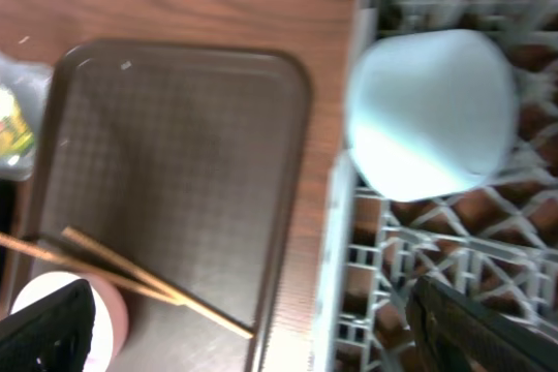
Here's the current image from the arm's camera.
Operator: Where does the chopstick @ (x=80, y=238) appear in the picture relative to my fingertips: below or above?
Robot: above
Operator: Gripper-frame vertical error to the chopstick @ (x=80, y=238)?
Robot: 14.2 centimeters down
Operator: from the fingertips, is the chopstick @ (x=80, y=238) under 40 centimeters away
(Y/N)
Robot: Y
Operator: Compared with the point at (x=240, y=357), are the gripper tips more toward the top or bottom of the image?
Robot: top
